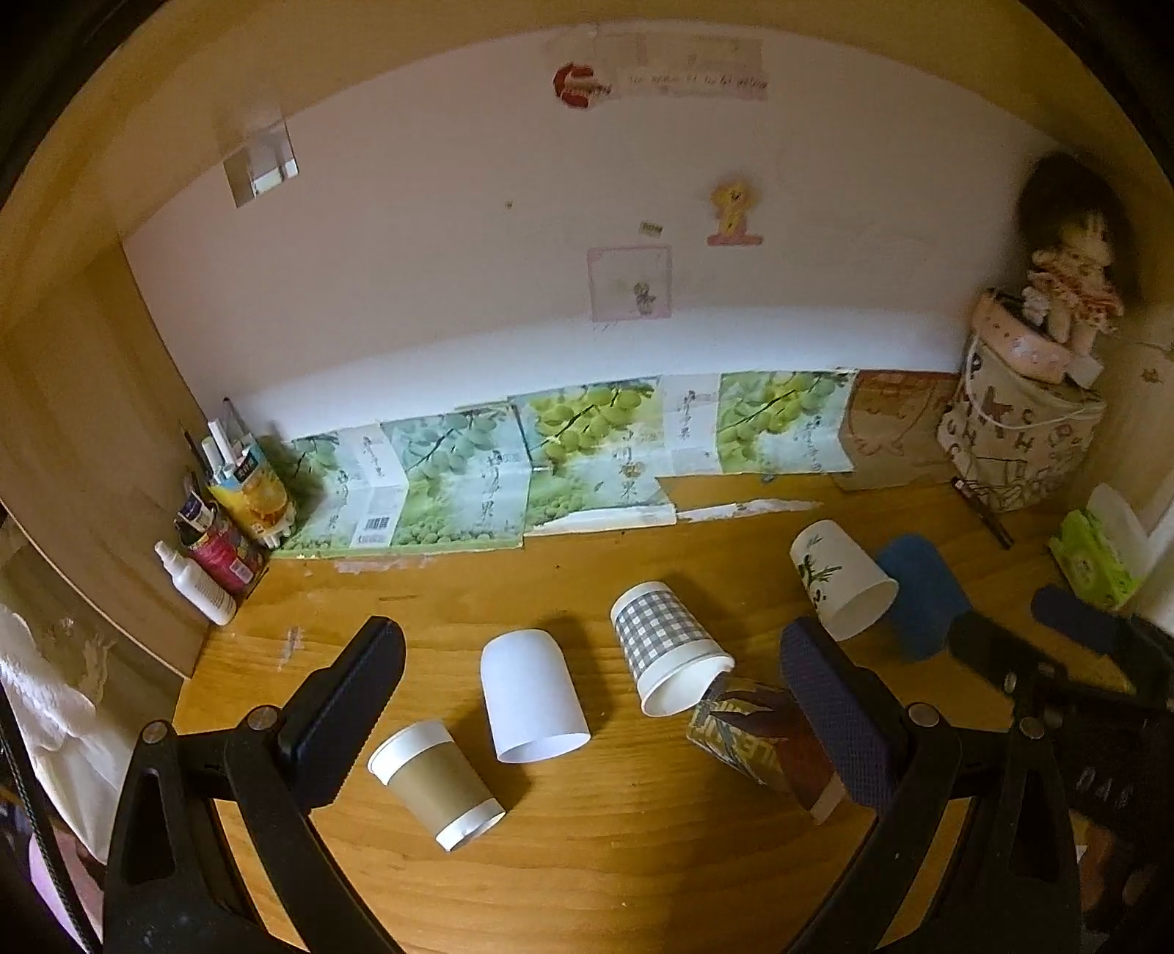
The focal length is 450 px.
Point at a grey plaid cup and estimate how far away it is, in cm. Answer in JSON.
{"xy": [654, 624], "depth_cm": 30.1}
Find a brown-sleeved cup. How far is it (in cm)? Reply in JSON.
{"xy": [417, 763], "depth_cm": 24.2}
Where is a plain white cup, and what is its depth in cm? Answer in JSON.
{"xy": [532, 704], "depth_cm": 27.5}
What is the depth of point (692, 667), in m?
0.292
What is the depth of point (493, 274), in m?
0.352
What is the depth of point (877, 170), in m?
0.259
